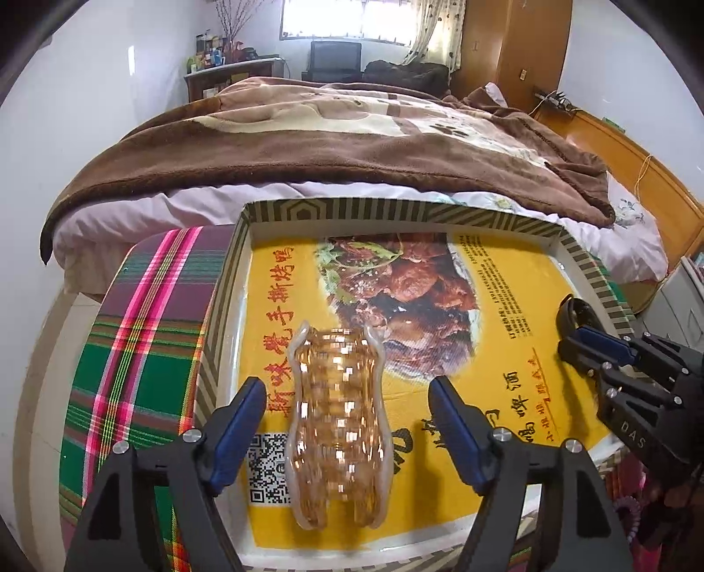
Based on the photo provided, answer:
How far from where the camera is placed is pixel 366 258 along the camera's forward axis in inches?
7.94

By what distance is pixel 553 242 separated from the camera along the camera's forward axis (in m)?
0.237

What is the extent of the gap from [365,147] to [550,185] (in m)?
0.564

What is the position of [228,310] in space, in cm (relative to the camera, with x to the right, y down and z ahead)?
(-7.0, 0.1, 14.7)

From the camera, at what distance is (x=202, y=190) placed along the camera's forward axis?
1.071 feet

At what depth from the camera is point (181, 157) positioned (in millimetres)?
368

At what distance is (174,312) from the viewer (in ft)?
0.534

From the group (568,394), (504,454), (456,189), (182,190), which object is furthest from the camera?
(456,189)

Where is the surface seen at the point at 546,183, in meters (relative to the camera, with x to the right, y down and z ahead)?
(0.576, -0.365, 0.571)

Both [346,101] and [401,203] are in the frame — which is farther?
[346,101]

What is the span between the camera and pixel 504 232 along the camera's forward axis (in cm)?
23.1

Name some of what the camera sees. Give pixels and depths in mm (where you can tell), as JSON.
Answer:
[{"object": "amber beaded bracelet", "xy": [338, 423]}, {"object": "shallow tray", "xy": [335, 210], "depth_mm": 203}, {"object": "yellow poster", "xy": [506, 352], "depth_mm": 159}, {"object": "plaid cloth", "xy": [145, 335], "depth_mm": 149}, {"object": "bed", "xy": [352, 145], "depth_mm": 469}]

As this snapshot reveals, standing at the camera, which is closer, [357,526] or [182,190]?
[357,526]

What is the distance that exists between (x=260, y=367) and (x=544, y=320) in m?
0.213

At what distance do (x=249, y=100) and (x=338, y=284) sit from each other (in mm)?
792

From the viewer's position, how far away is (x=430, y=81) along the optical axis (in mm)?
1493

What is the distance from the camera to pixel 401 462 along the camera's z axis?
0.384ft

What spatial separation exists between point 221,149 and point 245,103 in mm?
360
